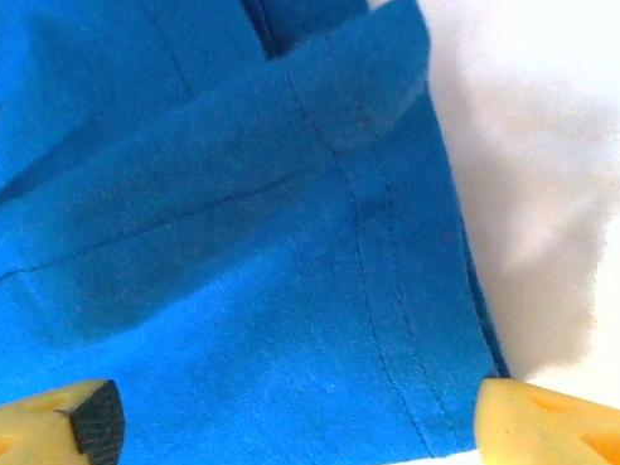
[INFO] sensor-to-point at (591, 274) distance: 9.3 cm
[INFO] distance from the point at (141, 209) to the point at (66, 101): 2.8 cm
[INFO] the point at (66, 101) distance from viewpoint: 9.9 cm
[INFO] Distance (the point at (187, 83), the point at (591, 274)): 8.5 cm
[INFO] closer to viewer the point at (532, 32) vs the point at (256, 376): the point at (532, 32)
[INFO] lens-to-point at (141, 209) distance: 9.8 cm
